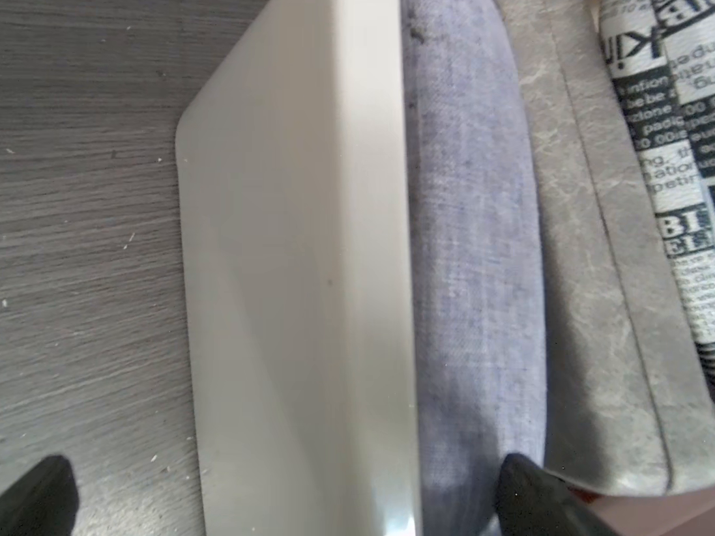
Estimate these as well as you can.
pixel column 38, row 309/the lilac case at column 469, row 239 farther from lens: Pixel column 38, row 309
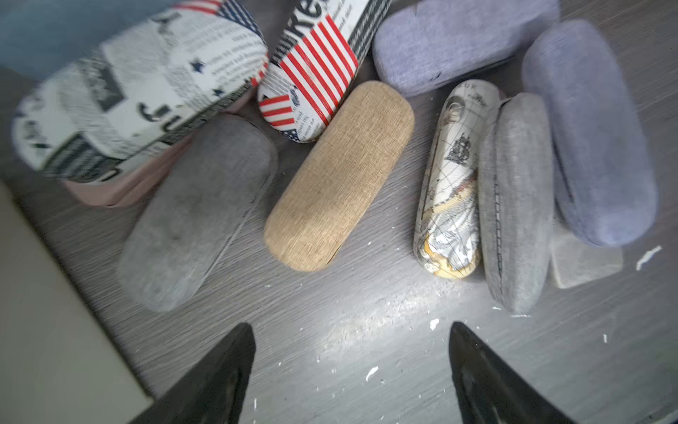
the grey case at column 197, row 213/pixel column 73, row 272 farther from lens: Pixel column 73, row 272
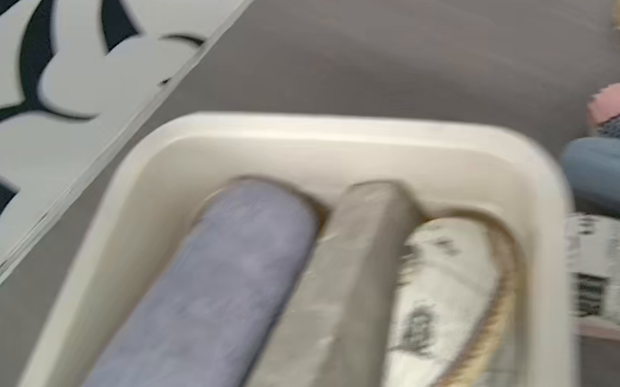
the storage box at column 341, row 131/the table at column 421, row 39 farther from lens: The table
